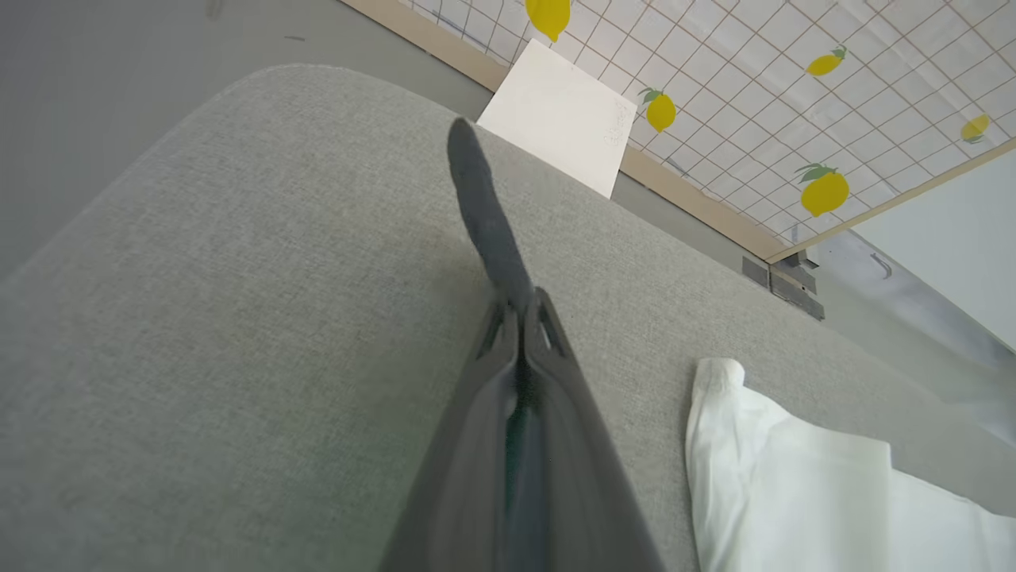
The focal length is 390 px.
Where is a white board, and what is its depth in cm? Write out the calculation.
Location: (559, 115)
Endpoints: (504, 80), (624, 149)
Size in the image = sqrt((624 - 504)**2 + (149 - 80)**2) = 138 px
Actual size ~ 21.9 cm
Depth = focal length * actual size / size in the image = 390 * 21.9 / 138 = 61.9 cm
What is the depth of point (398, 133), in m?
0.238
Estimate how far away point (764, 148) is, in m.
0.673
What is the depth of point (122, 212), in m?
0.172
